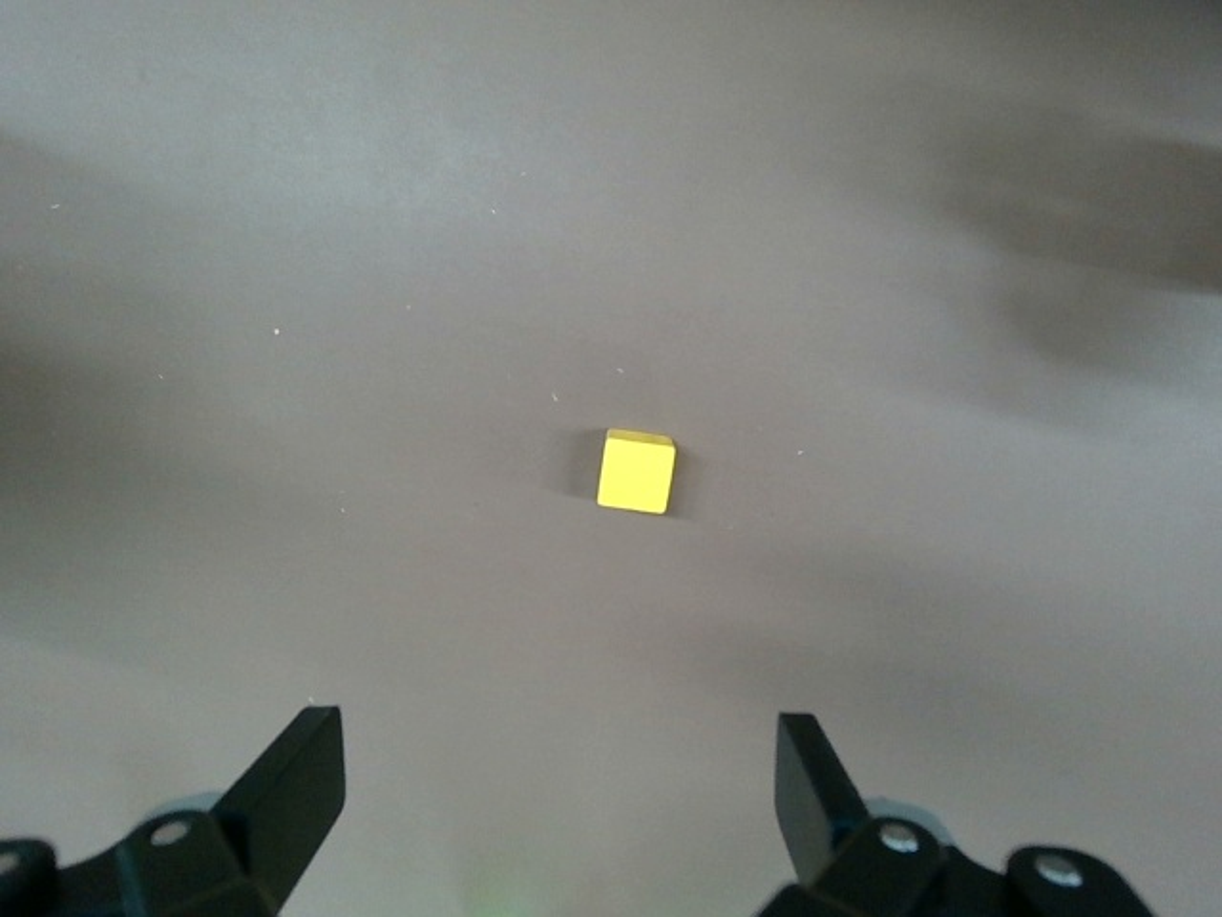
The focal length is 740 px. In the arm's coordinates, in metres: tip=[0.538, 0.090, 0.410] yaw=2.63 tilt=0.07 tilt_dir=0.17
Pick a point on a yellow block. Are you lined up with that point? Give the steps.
Yellow block: pixel (638, 459)
Where the gripper would land: (621, 466)
Offset right in the picture ≈ 0.011 m
Offset up in the picture ≈ 0.004 m
Picture right, in the arm's axes = (cos(yaw), sin(yaw)) = (cos(2.63), sin(2.63)) = (-0.872, 0.490)
Picture up, in the arm's axes = (-sin(yaw), cos(yaw)) = (-0.490, -0.872)
Move = offset right × picture right + offset up × picture up = 0.011 × (-0.872, 0.490) + 0.004 × (-0.490, -0.872) = (-0.012, 0.002) m
New position = tip + move = (0.538, 0.090) + (-0.012, 0.002) = (0.526, 0.092) m
Distance to move = √((-0.012)² + 0.002²) = 0.012 m
Lined up (within 0.02 m)? 0.012 < 0.02, so yes
